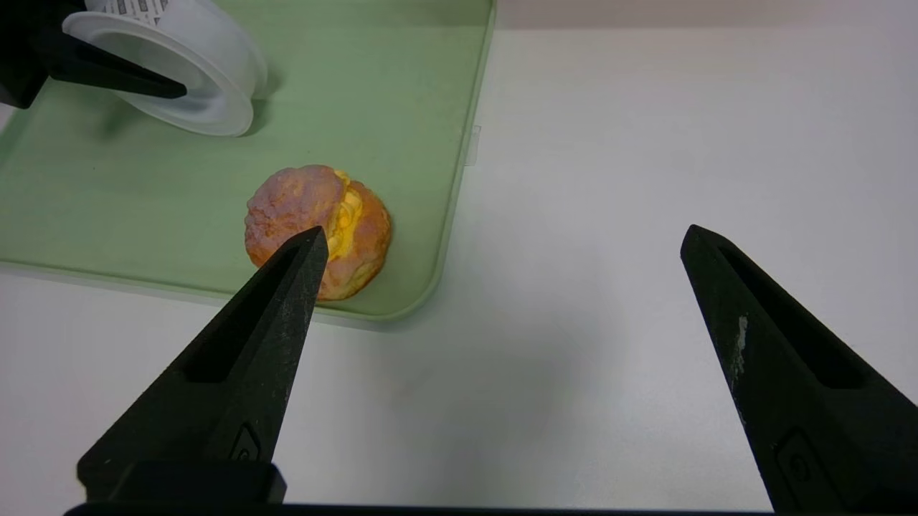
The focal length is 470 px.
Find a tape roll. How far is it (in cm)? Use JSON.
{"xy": [176, 36], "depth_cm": 25.3}
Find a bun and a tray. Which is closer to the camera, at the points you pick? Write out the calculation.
Bun: at (307, 198), depth ≈ 23.4 cm
Tray: at (125, 188), depth ≈ 33.5 cm
Depths: 23.4 < 33.5
Closer: bun
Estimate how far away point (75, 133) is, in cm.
36.5
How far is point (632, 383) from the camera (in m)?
0.231
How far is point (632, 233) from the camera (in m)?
0.259
